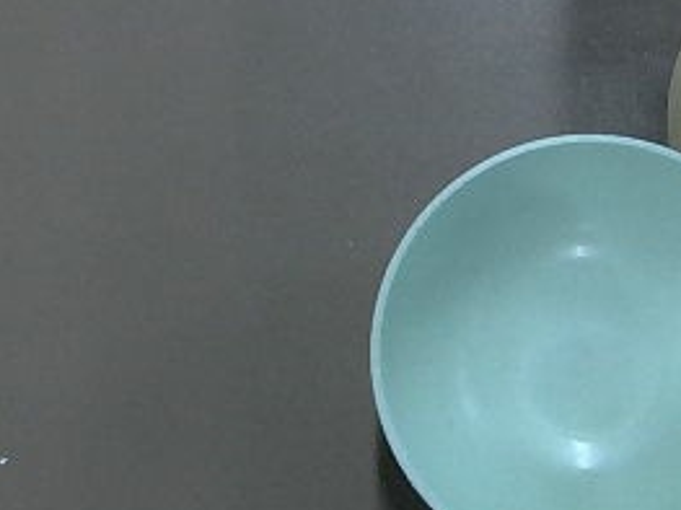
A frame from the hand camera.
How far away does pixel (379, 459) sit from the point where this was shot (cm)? It's roughly 42 cm from the lens.
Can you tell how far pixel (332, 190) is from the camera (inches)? 17 in, roughly.
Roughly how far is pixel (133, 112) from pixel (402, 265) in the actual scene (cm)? It comes to 14 cm.
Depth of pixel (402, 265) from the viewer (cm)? The camera is 37 cm from pixel (402, 265).
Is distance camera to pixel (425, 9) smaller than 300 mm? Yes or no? No.
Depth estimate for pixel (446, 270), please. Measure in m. Around 0.38 m.
